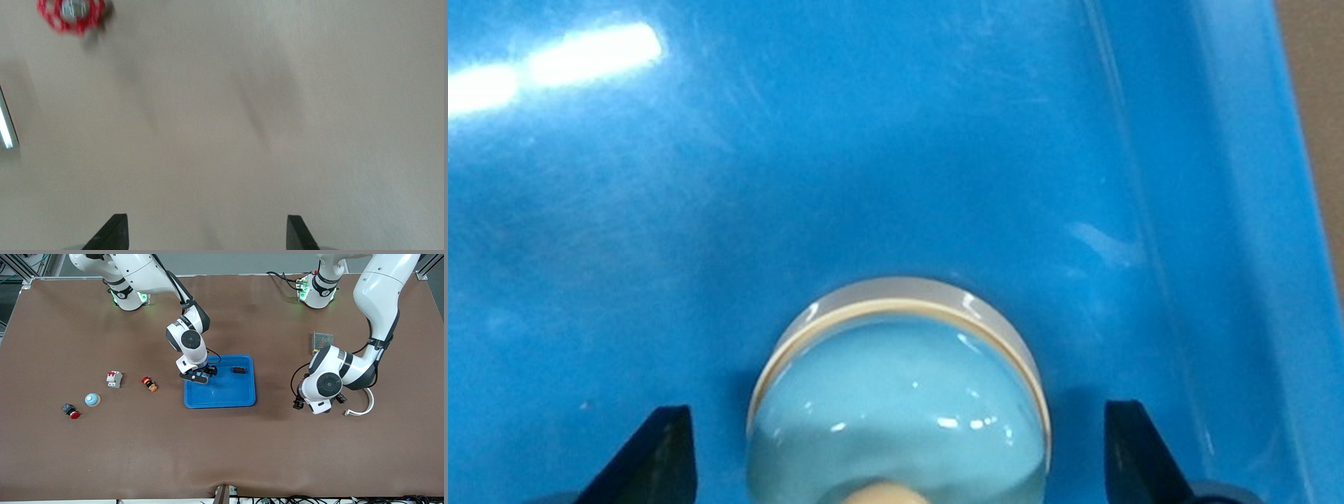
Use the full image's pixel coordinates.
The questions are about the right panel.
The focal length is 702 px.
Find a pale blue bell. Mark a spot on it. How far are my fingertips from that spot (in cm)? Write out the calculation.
Where the fingertips would meet: at (899, 415), depth ≈ 16.4 cm
Pale blue bell: at (899, 441), depth ≈ 12.3 cm
Forward = object depth - fingertip depth = 12.3 - 16.4 = -4.1 cm
Right of the fingertips ≈ 0.3 cm
Down from the fingertips ≈ -1.0 cm
Straight-line distance = √(forward² + right² + down²) = √((-4.1)² + 0.3² + (-1.0)²) = 4.2 cm
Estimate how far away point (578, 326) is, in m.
0.156
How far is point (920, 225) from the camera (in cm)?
15.2
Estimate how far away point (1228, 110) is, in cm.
11.9
